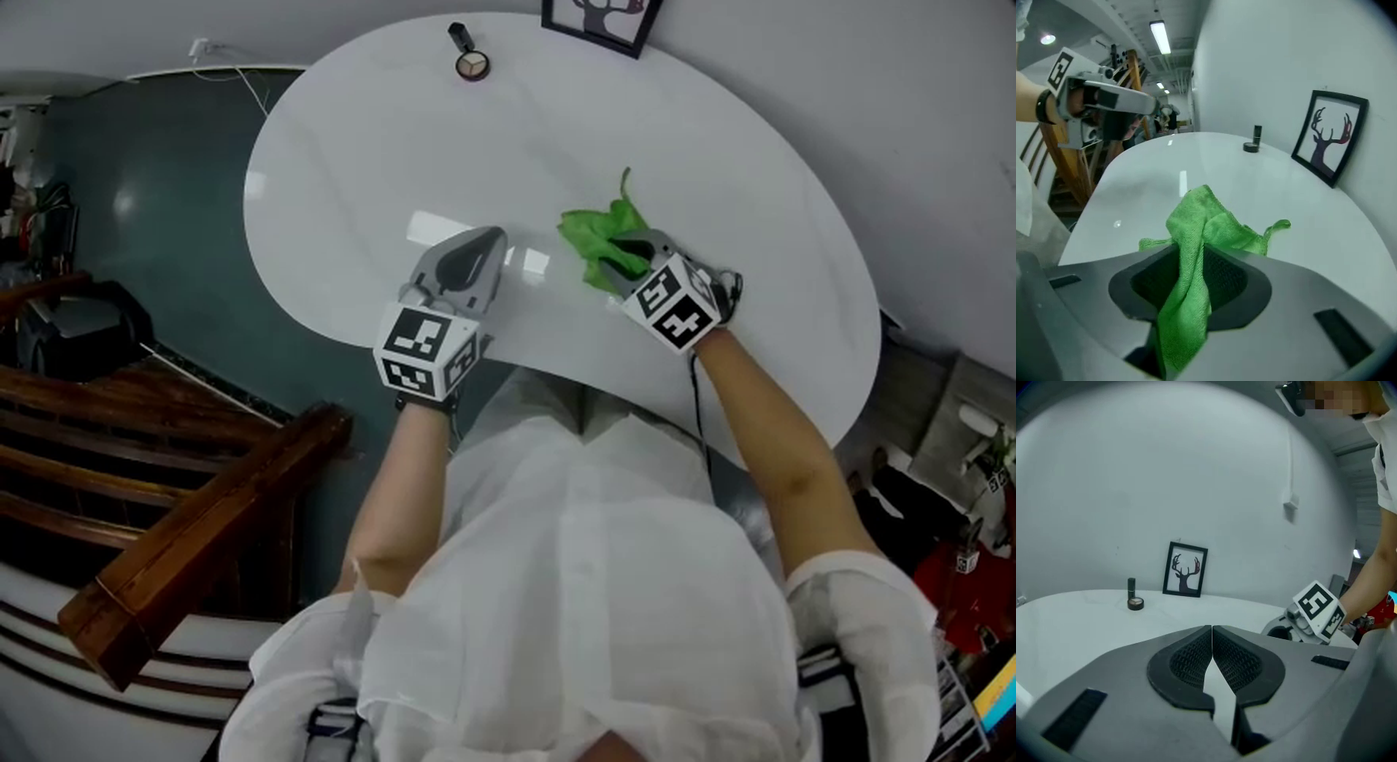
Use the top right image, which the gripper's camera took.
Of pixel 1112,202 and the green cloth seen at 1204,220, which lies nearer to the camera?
The green cloth seen at 1204,220.

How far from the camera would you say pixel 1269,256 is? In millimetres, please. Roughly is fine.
111 millimetres.

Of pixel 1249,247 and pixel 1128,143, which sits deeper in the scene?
Pixel 1128,143.

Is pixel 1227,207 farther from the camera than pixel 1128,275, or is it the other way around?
Pixel 1227,207.

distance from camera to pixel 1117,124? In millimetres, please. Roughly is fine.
139 millimetres.

